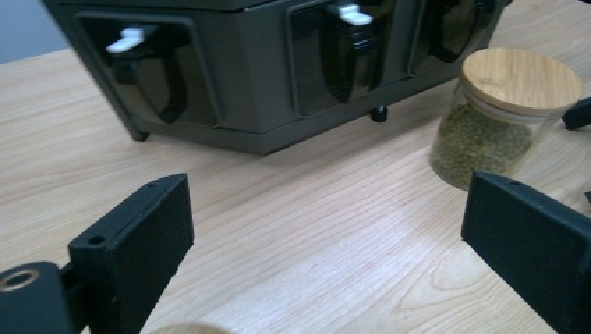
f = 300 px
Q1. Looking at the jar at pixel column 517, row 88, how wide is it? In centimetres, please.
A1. 6.5 cm

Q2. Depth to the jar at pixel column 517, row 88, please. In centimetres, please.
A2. 18.2 cm

